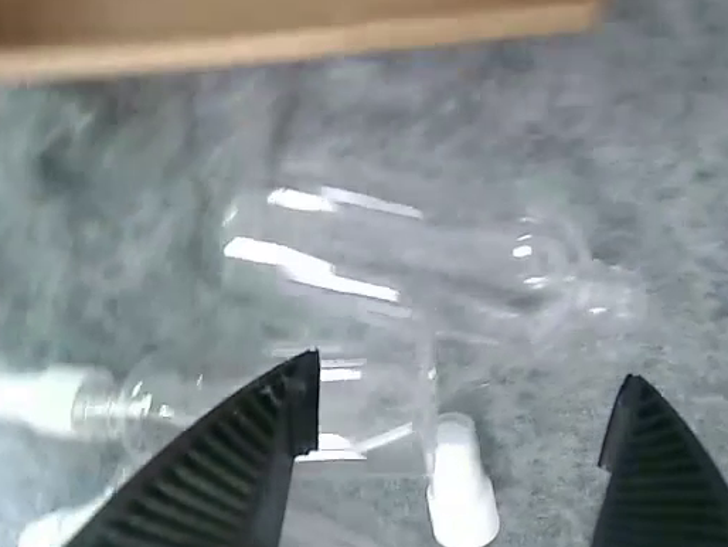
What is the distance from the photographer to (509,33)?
0.12m

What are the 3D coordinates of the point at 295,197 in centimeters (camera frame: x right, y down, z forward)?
(-2.1, -2.3, 19.8)

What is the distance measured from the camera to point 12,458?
0.779 ft

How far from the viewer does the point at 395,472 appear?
22.5 cm

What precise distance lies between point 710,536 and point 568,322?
0.392 ft

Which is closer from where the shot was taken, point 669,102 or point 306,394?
point 306,394

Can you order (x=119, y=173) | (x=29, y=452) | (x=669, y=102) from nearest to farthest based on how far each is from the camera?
(x=669, y=102), (x=119, y=173), (x=29, y=452)

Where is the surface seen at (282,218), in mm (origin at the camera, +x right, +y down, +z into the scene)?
(-26, -17, 200)

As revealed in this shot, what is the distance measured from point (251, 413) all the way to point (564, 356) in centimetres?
13.2

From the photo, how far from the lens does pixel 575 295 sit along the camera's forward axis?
19.9 cm

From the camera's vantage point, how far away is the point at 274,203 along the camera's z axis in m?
0.20

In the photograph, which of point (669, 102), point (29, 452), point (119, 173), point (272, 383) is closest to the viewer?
point (272, 383)

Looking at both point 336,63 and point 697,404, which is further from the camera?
point 697,404

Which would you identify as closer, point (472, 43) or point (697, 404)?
point (472, 43)

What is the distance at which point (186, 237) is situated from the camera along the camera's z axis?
0.20 meters

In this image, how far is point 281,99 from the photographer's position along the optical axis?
189 millimetres

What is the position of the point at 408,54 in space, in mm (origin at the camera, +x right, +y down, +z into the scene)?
(13, -63, 182)

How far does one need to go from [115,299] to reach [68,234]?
2.5cm

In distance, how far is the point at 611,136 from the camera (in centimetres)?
18.4

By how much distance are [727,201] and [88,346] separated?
0.21 m

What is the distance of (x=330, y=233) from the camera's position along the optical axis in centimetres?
20.0

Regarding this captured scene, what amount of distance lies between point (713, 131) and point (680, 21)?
3.2 cm
